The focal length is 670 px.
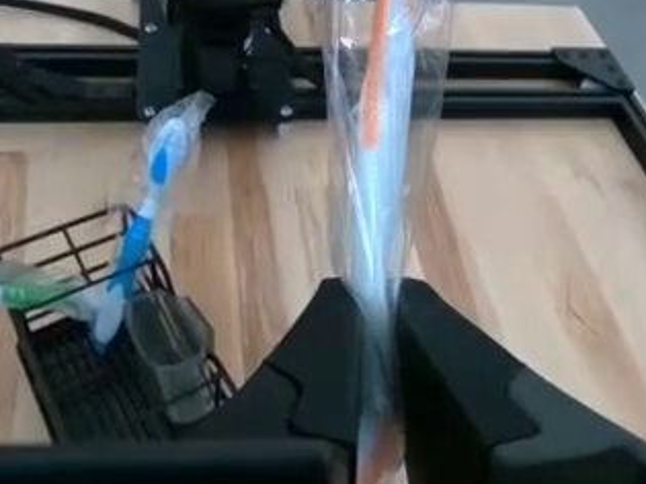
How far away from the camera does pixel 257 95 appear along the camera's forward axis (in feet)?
1.724

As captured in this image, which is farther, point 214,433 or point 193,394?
point 193,394

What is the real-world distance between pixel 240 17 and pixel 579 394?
0.351 m

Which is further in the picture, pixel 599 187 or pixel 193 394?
pixel 599 187

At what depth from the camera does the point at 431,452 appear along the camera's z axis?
79 mm

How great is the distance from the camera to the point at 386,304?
0.097m

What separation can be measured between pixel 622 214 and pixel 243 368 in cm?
33.4

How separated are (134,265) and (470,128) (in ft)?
1.167

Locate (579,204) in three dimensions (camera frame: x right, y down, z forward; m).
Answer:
(0.208, -0.031, 0.542)

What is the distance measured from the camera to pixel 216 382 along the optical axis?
11.96 inches

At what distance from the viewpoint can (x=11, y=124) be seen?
510mm

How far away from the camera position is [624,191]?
0.557 metres

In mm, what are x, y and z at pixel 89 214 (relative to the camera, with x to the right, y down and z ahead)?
(-166, -20, 468)

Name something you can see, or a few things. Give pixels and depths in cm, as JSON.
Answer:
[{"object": "blue toothbrush", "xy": [142, 214], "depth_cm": 31.0}]

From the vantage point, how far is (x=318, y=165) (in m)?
0.530

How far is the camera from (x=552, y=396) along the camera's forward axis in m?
0.069

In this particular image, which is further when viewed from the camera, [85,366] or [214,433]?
[85,366]

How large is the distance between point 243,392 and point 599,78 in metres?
0.630
